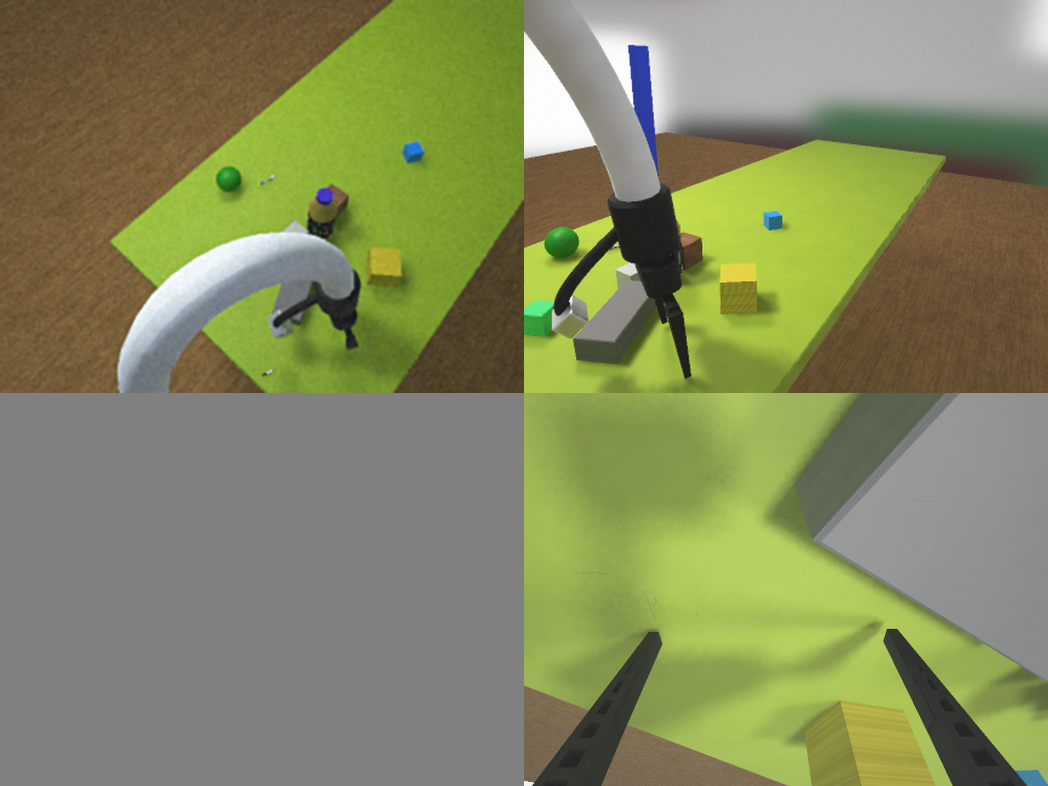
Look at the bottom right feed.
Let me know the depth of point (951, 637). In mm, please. 146 mm
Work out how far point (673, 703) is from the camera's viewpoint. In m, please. 0.172 m
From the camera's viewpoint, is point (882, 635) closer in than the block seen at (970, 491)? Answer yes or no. No
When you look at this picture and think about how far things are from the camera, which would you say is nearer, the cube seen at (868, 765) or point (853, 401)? Point (853, 401)
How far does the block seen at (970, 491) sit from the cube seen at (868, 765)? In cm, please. 16.3 cm
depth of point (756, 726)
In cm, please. 20.7 cm
